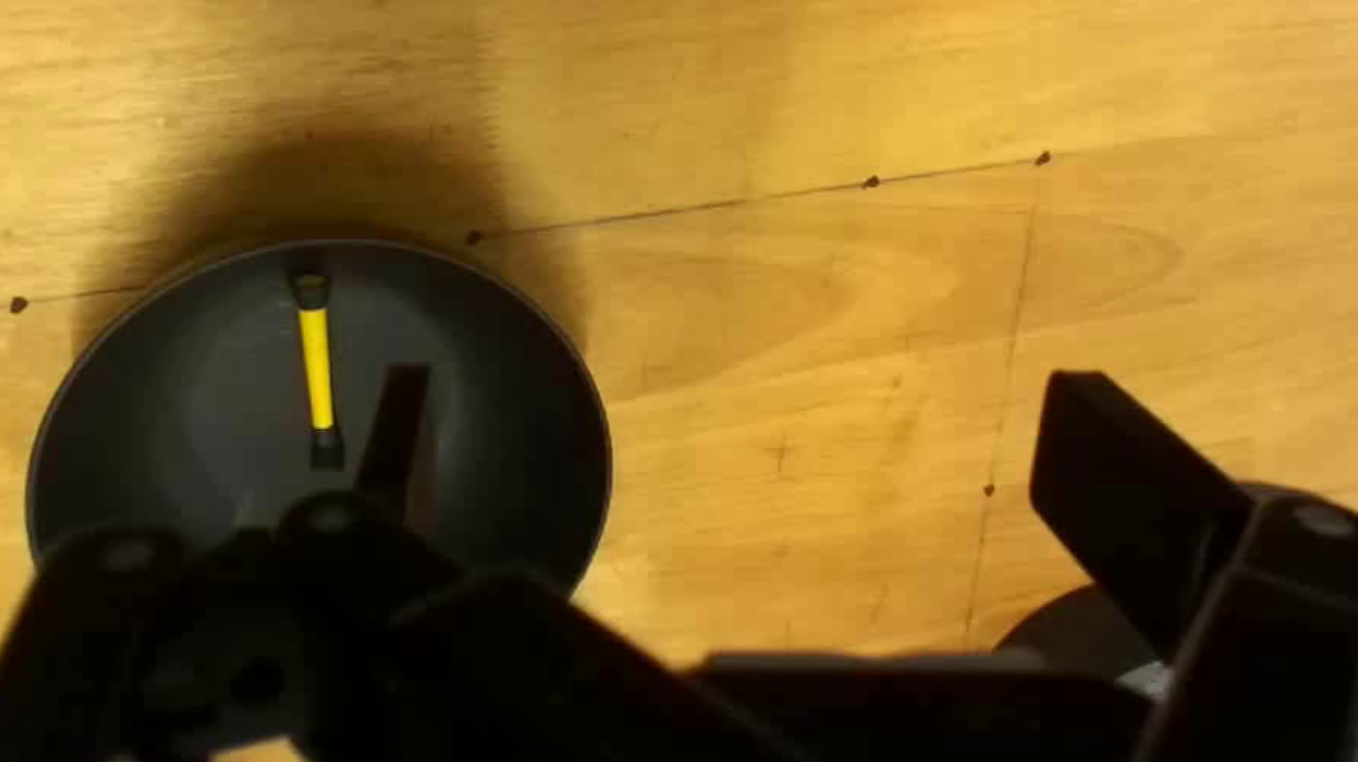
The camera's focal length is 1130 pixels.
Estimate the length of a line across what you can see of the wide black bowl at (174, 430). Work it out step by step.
True size ≈ 15.4 cm
Opposite edges: (60, 388), (605, 424)
Size in the image = √((605 - 60)² + (424 - 388)²) = 546 px
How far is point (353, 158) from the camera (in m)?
0.358
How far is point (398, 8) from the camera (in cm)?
34.0
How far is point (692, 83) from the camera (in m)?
0.371
